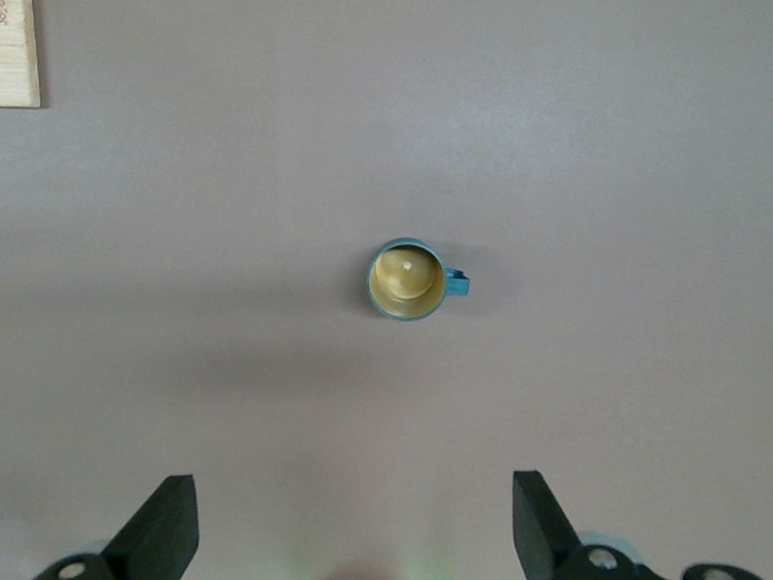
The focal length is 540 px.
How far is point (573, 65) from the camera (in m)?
0.594
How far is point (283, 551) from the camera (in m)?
0.712
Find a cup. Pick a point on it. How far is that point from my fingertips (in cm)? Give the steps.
Where the fingertips would meet: pixel (355, 482), depth ~ 16.4 cm
Cup: pixel (410, 280), depth ~ 63.5 cm
Ahead = object depth - fingertip depth = 63.5 - 16.4 = 47.1 cm
Right of the fingertips ~ 3.4 cm
Down from the fingertips ~ -6.6 cm
Distance = sqrt(ahead**2 + right**2 + down**2) = sqrt(47.1**2 + 3.4**2 + (-6.6)**2) = 47.7 cm
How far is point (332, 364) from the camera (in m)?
0.664
